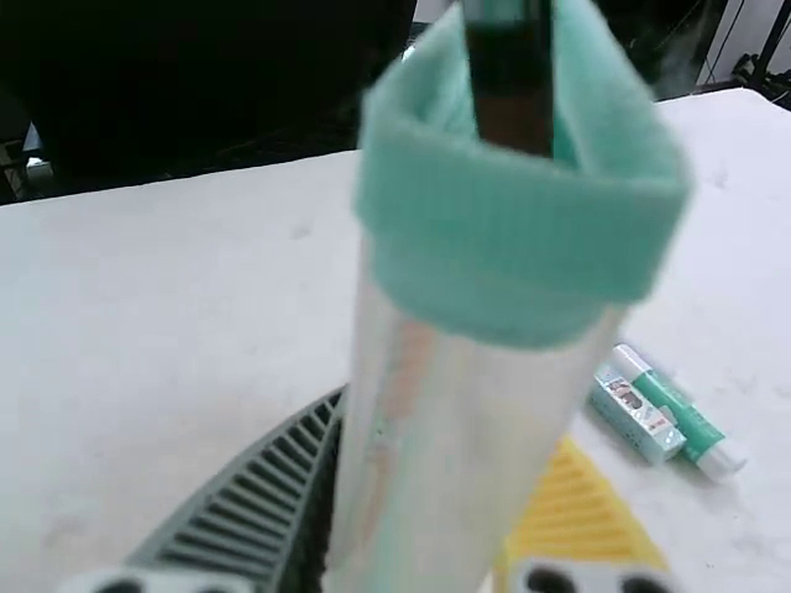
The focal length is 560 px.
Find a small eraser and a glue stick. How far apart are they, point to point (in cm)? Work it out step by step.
Small eraser: at (633, 414), depth ~ 26.0 cm
Glue stick: at (674, 414), depth ~ 26.1 cm
Difference in the image plane ~ 1.9 cm
Depth difference = 26.1 - 26.0 = 0.1 cm
Total distance = sqrt(difference in the image plane**2 + depth difference**2) = sqrt(1.9**2 + 0.1**2) = 1.9 cm
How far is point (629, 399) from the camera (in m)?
0.266
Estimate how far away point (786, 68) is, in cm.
220.5
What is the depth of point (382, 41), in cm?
64.9
